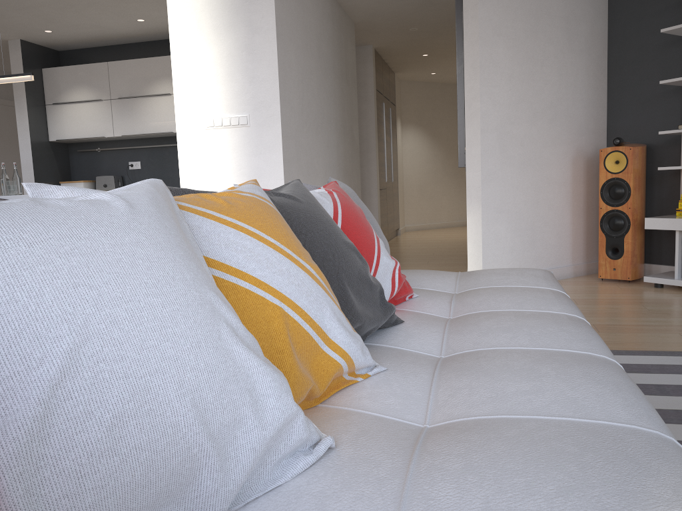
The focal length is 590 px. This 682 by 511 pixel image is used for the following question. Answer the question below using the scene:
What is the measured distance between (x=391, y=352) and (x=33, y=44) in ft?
21.7

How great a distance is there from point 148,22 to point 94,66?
3.13ft

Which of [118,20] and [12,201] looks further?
[118,20]

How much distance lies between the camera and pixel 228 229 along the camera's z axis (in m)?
1.00

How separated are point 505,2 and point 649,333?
2.51m

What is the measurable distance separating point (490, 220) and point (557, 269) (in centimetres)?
84

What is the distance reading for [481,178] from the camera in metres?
4.18

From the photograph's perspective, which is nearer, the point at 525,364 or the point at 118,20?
the point at 525,364

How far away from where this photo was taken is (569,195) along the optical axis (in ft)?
15.4

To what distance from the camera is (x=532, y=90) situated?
438cm

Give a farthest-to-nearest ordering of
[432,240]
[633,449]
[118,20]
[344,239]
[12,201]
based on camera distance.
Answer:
[432,240], [118,20], [344,239], [633,449], [12,201]

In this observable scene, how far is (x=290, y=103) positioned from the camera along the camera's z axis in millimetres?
4042

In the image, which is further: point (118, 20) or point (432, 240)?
point (432, 240)

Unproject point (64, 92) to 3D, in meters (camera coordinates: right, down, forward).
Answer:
(-3.04, -1.80, 6.50)

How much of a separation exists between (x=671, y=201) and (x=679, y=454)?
4.21 m

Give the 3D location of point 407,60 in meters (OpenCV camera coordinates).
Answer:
(0.93, -2.70, 8.19)

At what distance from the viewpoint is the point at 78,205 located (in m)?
0.71

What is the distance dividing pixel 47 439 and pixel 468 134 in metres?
4.03

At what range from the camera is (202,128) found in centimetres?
397

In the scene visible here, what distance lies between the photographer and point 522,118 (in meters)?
4.35

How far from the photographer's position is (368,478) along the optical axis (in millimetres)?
768

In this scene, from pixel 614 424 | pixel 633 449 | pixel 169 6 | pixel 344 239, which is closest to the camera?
pixel 633 449

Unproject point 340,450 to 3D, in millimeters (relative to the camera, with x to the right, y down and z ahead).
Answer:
(-1, 278, 843)
